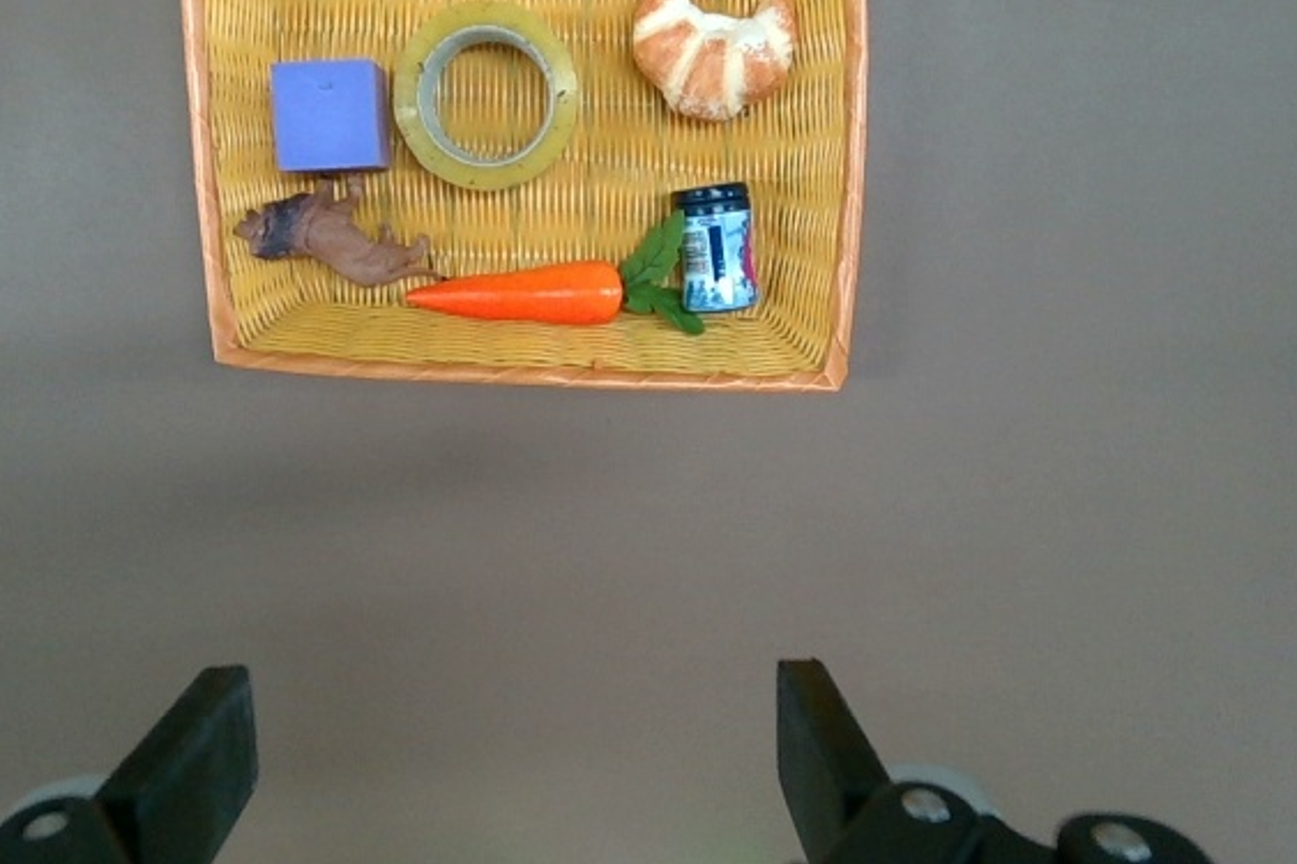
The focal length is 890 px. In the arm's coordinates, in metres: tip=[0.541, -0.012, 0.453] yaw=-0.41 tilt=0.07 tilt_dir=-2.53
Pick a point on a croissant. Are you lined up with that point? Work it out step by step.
Croissant: at (713, 65)
Spot straight below the gripper: (577, 328)
Error right in the image ≈ 0.084 m
Error up in the image ≈ 0.161 m
Image right, in the arm's axes = (cos(yaw), sin(yaw)) = (cos(-0.41), sin(-0.41)) = (0.917, -0.399)
Image up, in the arm's axes = (-sin(yaw), cos(yaw)) = (0.399, 0.917)
Move = error right · image right + error up · image up = 0.084 · (0.917, -0.399) + 0.161 · (0.399, 0.917) = (0.141, 0.114) m
New position = tip + move = (0.541, -0.012) + (0.141, 0.114) = (0.682, 0.102) m
Length of the move = √(0.141² + 0.114²) = 0.181 m
Lined up (within 0.02 m)? 0.181 ≥ 0.02, so no
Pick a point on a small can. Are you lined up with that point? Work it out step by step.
Small can: at (717, 254)
Spot straight below the gripper: (577, 328)
Error right in the image ≈ 0.088 m
Error up in the image ≈ 0.048 m
Image right, in the arm's axes = (cos(yaw), sin(yaw)) = (cos(-0.41), sin(-0.41)) = (0.917, -0.399)
Image up, in the arm's axes = (-sin(yaw), cos(yaw)) = (0.399, 0.917)
Move = error right · image right + error up · image up = 0.088 · (0.917, -0.399) + 0.048 · (0.399, 0.917) = (0.100, 0.009) m
New position = tip + move = (0.541, -0.012) + (0.100, 0.009) = (0.641, -0.003) m
Length of the move = √(0.100² + 0.009²) = 0.100 m
Lined up (within 0.02 m)? 0.100 ≥ 0.02, so no
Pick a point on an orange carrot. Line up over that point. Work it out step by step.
Orange carrot: at (579, 291)
Spot straight below the gripper: (577, 328)
Error right in the image ≈ 0.002 m
Error up in the image ≈ 0.025 m
Image right, in the arm's axes = (cos(yaw), sin(yaw)) = (cos(-0.41), sin(-0.41)) = (0.917, -0.399)
Image up, in the arm's axes = (-sin(yaw), cos(yaw)) = (0.399, 0.917)
Move = error right · image right + error up · image up = 0.002 · (0.917, -0.399) + 0.025 · (0.399, 0.917) = (0.012, 0.022) m
New position = tip + move = (0.541, -0.012) + (0.012, 0.022) = (0.553, 0.010) m
Length of the move = √(0.012² + 0.022²) = 0.025 m
Lined up already (within 0.02 m)? 0.025 ≥ 0.02, so no
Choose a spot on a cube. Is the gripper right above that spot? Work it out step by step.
Cube: at (328, 100)
Spot straight below the gripper: (577, 328)
Error right in the image ≈ -0.143 m
Error up in the image ≈ 0.144 m
Image right, in the arm's axes = (cos(yaw), sin(yaw)) = (cos(-0.41), sin(-0.41)) = (0.917, -0.399)
Image up, in the arm's axes = (-sin(yaw), cos(yaw)) = (0.399, 0.917)
Move = error right · image right + error up · image up = -0.143 · (0.917, -0.399) + 0.144 · (0.399, 0.917) = (-0.074, 0.189) m
New position = tip + move = (0.541, -0.012) + (-0.074, 0.189) = (0.467, 0.177) m
Length of the move = √((-0.074)² + 0.189²) = 0.203 m
Lined up (within 0.02 m)? 0.203 ≥ 0.02, so no
